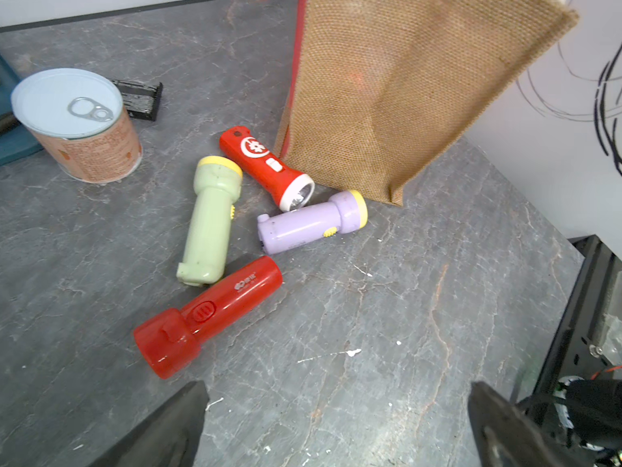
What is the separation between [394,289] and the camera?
320mm

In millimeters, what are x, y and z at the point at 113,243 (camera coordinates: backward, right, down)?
(-280, -186, 9)

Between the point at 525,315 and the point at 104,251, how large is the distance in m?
0.500

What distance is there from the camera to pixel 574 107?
387 mm

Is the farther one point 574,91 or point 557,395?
point 574,91

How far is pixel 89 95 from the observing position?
0.269 metres

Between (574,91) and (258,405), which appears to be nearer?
(258,405)

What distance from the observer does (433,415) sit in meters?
0.271

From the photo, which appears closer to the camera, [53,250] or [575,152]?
[53,250]

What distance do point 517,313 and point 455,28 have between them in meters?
0.335

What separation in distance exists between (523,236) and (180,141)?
0.510 meters

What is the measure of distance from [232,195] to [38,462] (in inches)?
9.21

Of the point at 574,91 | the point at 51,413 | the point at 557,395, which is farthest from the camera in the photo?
the point at 574,91

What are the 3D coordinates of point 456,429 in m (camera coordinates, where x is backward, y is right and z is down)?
(-0.270, 0.153, 0.193)

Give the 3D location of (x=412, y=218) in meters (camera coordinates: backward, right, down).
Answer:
(-0.372, 0.144, -0.019)

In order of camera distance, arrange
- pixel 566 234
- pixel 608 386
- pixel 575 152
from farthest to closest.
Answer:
pixel 566 234 > pixel 575 152 > pixel 608 386

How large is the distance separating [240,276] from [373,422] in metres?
0.184

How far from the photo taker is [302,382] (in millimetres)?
261

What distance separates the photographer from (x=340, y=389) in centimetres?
26.5

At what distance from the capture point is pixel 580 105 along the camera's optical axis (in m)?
0.380

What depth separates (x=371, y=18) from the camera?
0.700 feet

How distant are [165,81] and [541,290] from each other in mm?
589

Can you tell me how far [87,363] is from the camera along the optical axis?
0.782ft
